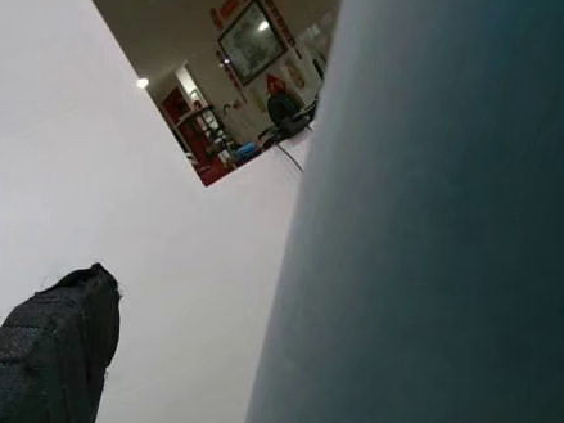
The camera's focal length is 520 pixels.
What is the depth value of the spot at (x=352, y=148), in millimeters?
Its depth is about 78 mm.
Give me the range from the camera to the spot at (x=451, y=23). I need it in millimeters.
Roughly 68 mm.
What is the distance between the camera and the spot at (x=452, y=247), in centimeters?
Approximately 7.0 cm.
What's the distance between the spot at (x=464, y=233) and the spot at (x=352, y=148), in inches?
Roughly 0.8 in.
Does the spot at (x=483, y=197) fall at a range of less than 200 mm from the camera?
yep
